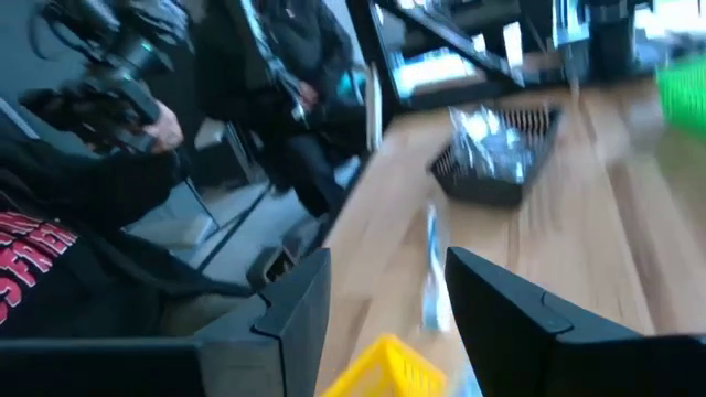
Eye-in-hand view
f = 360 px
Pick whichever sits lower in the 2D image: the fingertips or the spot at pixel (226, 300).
the spot at pixel (226, 300)

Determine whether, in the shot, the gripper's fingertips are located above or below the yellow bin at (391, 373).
above

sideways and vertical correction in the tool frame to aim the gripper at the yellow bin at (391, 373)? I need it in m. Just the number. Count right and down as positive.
0.011, 0.145

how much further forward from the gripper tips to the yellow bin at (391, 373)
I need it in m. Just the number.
0.092

